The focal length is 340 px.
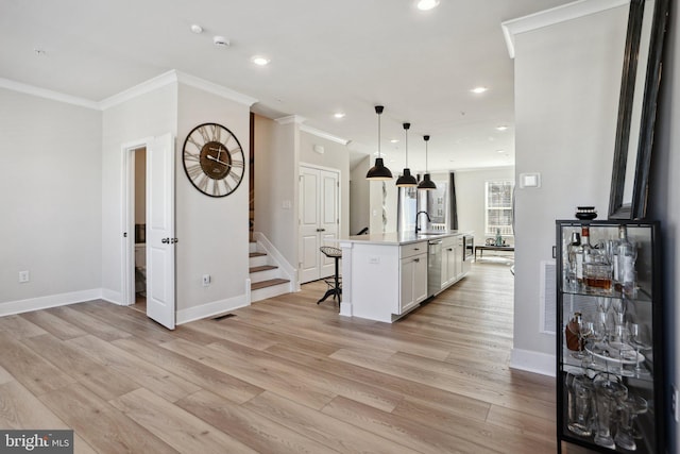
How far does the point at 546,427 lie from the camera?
1.87m

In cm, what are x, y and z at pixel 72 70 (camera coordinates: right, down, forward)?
(-277, -162, 354)

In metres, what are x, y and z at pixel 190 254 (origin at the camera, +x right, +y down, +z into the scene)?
(-1.67, 0.31, 3.81)

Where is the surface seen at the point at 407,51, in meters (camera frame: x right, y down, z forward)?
(0.62, -1.60, 3.11)

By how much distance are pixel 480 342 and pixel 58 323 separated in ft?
14.2

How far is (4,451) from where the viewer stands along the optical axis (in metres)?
1.72

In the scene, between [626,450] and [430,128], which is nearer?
[626,450]

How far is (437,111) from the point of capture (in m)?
4.91

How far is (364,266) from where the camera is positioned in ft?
12.8

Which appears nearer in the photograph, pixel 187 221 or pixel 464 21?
pixel 464 21

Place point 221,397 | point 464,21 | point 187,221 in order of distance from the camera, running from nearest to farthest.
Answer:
point 221,397 → point 464,21 → point 187,221

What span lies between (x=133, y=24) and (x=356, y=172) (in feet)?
21.0

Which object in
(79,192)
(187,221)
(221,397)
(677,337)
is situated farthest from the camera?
(79,192)

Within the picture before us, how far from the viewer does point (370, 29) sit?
9.02 ft

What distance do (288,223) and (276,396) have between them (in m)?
3.32

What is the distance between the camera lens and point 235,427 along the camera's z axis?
1.88m

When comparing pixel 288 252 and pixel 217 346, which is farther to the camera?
pixel 288 252

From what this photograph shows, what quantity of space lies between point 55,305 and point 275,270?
2.79 m

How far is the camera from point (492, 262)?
8812mm

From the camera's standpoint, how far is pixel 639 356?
162 cm

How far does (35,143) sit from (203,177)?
6.98 ft

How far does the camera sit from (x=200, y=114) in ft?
12.7

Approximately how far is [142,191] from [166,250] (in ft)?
8.01
